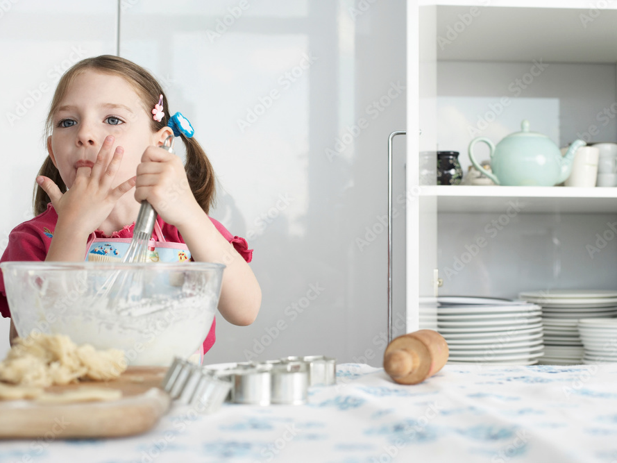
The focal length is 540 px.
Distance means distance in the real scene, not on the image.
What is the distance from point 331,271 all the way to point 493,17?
0.82 m

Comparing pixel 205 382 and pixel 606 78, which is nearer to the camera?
pixel 205 382

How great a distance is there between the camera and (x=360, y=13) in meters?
1.68

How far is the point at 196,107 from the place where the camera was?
1661 mm

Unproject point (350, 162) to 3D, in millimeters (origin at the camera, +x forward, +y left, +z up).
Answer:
(1658, -127, 212)

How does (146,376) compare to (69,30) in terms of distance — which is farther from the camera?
(69,30)

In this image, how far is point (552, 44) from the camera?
4.57ft

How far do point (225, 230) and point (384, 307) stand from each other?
659mm

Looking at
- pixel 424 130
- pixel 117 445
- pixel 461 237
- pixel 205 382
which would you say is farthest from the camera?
pixel 461 237

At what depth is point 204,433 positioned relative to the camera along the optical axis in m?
0.33

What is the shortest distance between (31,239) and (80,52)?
0.92 meters

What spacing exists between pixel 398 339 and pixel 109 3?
5.21 feet

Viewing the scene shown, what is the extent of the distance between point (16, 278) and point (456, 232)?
49.3 inches

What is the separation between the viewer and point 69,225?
0.81 meters

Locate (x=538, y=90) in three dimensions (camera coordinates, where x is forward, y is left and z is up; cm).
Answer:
(153, -65, 40)

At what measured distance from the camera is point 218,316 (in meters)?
1.65

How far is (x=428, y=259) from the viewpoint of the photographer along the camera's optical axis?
1.20 metres

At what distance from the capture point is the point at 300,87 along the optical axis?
5.48ft

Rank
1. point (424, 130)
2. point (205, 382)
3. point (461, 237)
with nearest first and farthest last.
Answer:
point (205, 382), point (424, 130), point (461, 237)

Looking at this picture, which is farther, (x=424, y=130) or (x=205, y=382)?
(x=424, y=130)

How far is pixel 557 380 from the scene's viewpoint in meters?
0.50

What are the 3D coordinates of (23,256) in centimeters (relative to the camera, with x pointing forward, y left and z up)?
(99, 51, -4)

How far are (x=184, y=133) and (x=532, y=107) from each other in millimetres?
1219
